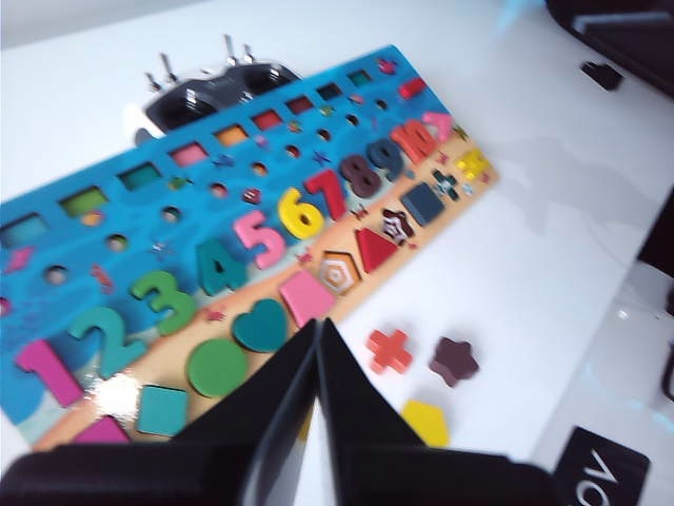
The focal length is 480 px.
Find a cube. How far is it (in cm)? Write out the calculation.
Pixel: (421, 203)
Opposite edges: (412, 189), (434, 219)
Apparent span = √((434 − 412)² + (219 − 189)²) = 37 px
Real span ≈ 3.5 cm
Distance from the camera = focal length × real span ÷ apparent span = 480 × 3.5 ÷ 37 = 45.4 cm
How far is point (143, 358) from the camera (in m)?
0.33
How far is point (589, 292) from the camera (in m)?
0.47
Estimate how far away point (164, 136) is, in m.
0.39
